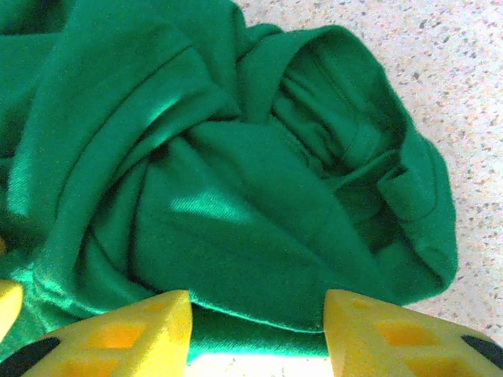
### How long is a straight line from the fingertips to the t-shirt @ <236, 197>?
0.034 m.

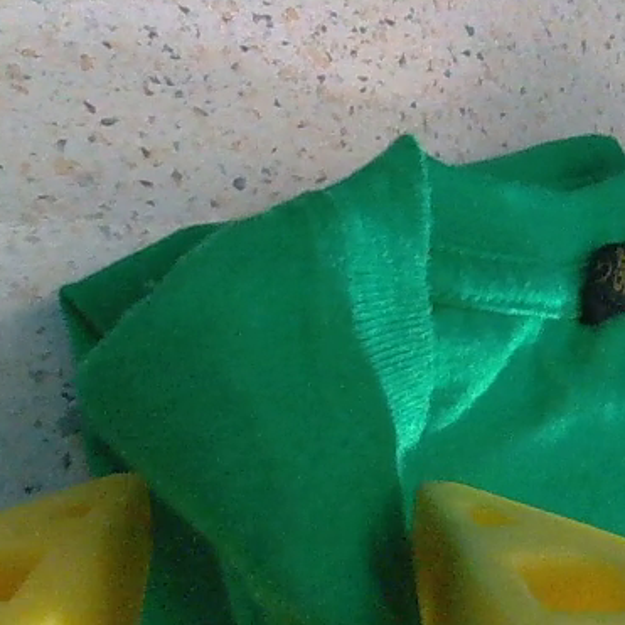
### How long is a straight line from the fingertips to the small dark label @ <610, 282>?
0.095 m.

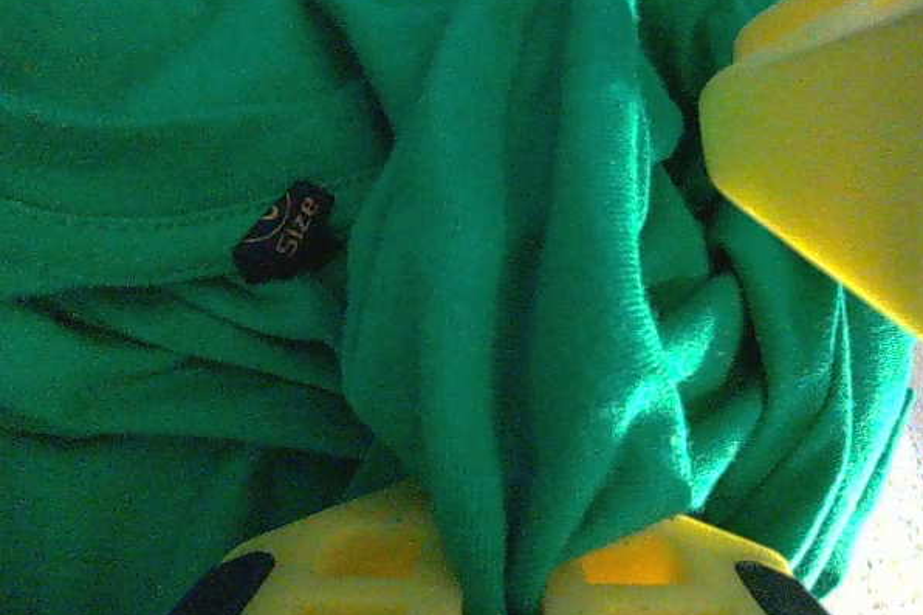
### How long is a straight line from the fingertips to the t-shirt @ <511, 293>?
0.041 m.

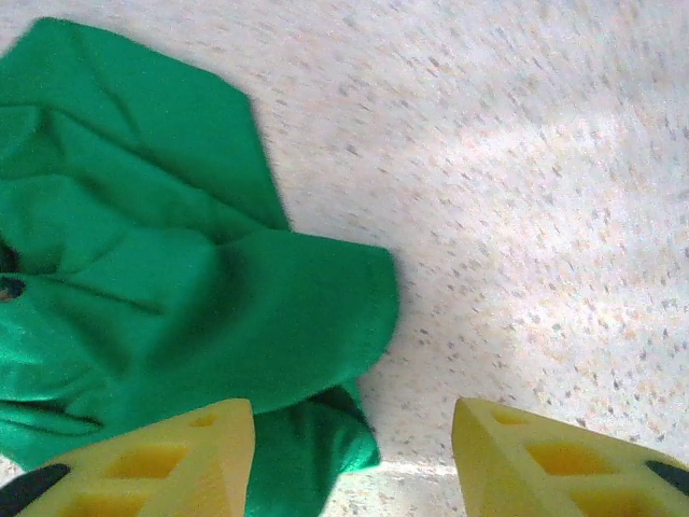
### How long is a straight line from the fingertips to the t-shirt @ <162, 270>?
0.161 m.

